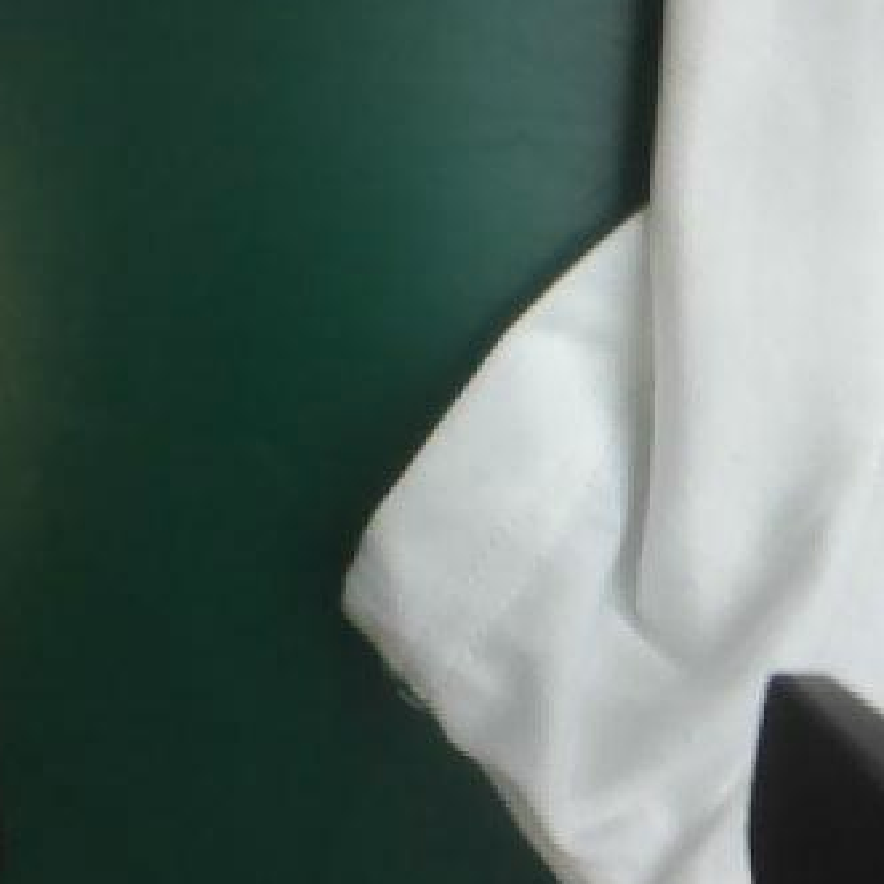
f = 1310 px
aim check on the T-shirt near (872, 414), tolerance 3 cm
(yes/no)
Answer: No
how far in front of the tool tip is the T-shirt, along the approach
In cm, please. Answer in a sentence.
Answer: Looking down the gripper's axis, the fingertips are behind the T-shirt by 8.4 cm.
